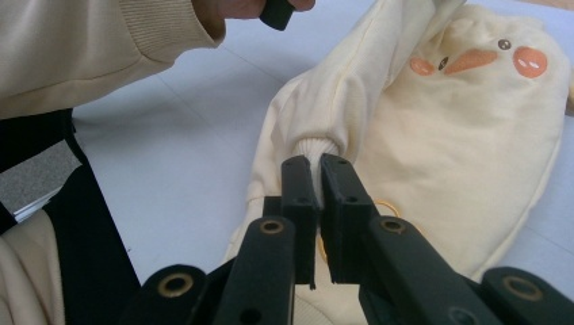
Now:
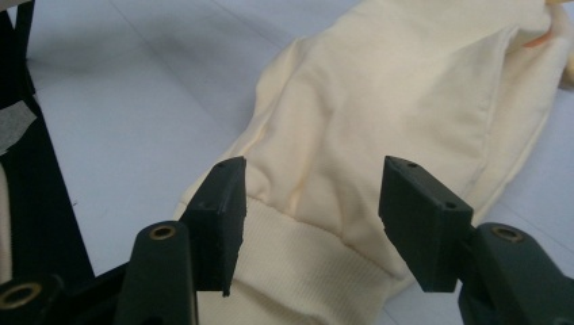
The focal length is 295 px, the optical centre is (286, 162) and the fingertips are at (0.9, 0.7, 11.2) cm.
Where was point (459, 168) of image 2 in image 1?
[483, 200]
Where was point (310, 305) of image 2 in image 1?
out of view
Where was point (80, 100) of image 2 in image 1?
[124, 153]
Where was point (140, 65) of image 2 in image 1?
[174, 117]
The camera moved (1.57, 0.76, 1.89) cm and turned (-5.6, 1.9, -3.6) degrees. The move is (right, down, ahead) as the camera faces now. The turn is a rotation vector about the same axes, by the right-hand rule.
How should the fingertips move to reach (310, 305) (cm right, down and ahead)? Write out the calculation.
In image 1: out of view, so can't triangulate
Depth by eye ≈ 13.7 cm
Right of the camera = (x − centre x) × depth ÷ focal length = (310 − 286) × 13.7 ÷ 295 = 1.1 cm
Down from the camera = (y − centre y) × depth ÷ focal length = (305 − 162) × 13.7 ÷ 295 = 6.6 cm
From the fingertips = (right, down, depth) − fingertips = (1.1, 6.6, 13.7) − (0.9, 0.7, 11.2) = (0.2, 5.9, 2.5) cm
Between the fingers? no
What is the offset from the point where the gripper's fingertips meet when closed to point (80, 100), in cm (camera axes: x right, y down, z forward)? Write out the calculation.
In image 1: (124, 153)
Lens distortion: small
Corrected for the turn = (124, 153) rotated by (5.6, -1.9, 3.6) degrees = (111, 113)
Disparity in x = 111 − 80 = 31 px
Pixels from centre = 111 − 286 = -175 px
Depth = (focal length × move right − pixels from centre × move ahead) ÷ disparity = (295 × 1.57 − (-175) × 1.89) ÷ 31 = (463.15 − (-330.75)) ÷ 31 = 793.9 ÷ 31 = 25.6 cm
Right of the camera ≈ -18.1 cm
Down from the camera ≈ -5.4 cm
From the fingertips = (right, down, depth) − fingertips = (-18.1, -5.4, 25.6) − (0.9, 0.7, 11.2) = (-19.0, -6.1, 14.4) cm
Between the fingers? no
